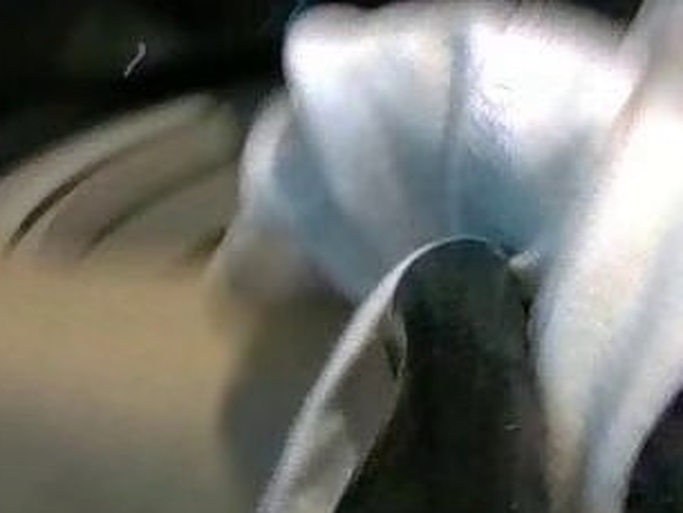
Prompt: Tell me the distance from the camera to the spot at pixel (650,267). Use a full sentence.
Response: The camera's distance to the spot at pixel (650,267) comes out to 7.1 centimeters.

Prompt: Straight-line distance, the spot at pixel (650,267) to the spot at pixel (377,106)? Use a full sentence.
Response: The vector from the spot at pixel (650,267) to the spot at pixel (377,106) has a length of 5.5 centimeters.

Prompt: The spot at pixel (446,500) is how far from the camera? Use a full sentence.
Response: From the viewpoint of this photo, the spot at pixel (446,500) is 5.9 centimeters away.

